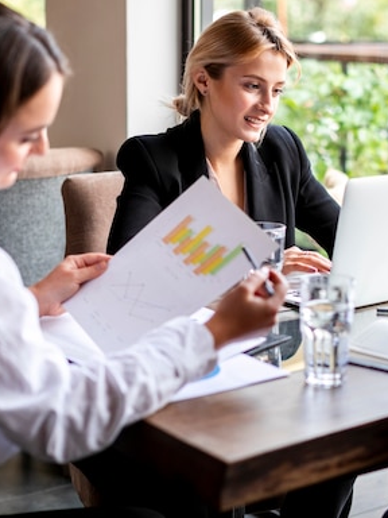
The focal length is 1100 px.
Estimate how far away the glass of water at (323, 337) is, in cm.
150.9
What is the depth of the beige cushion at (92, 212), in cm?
274.2
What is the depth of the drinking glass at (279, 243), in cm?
192.0
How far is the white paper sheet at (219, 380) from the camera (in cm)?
159.5
